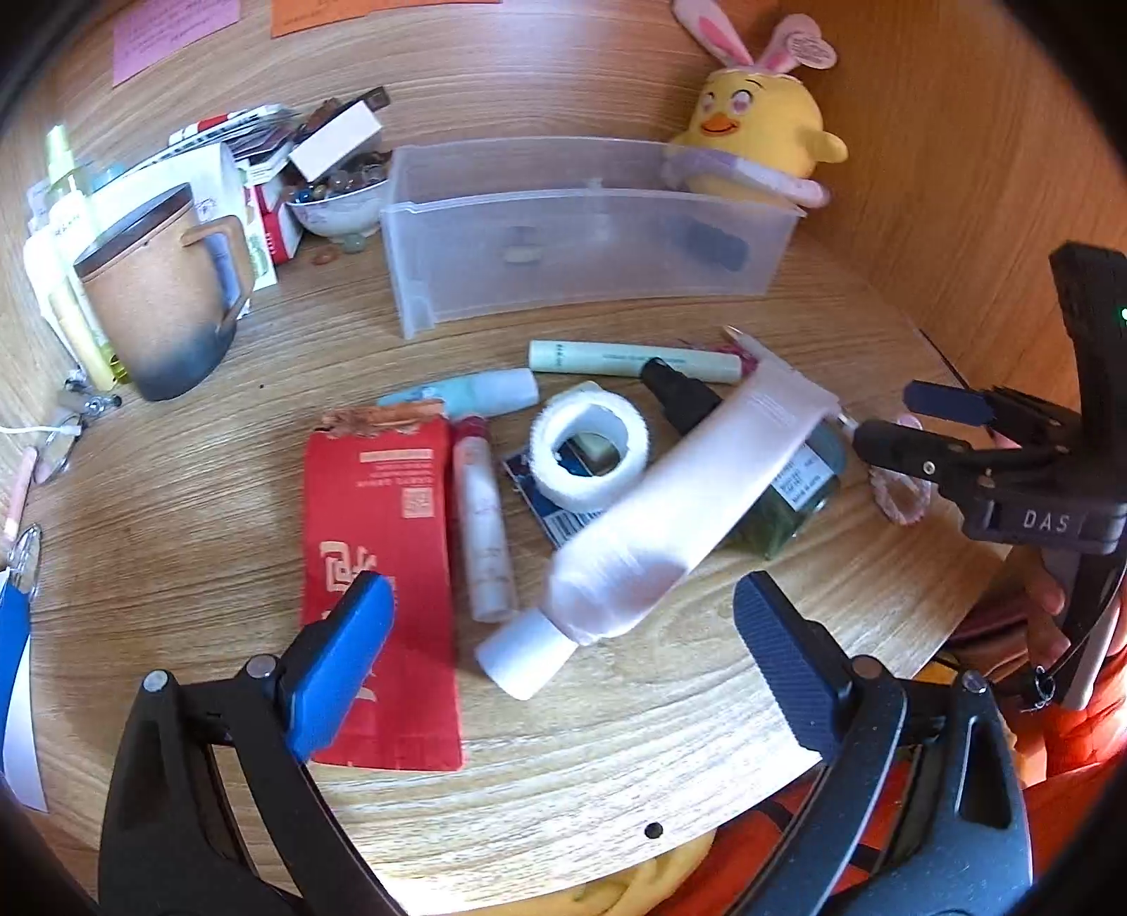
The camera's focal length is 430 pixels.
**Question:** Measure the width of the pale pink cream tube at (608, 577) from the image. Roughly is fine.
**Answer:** It measures about 30 millimetres.

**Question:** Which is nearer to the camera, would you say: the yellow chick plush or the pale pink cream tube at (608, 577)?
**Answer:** The pale pink cream tube is closer.

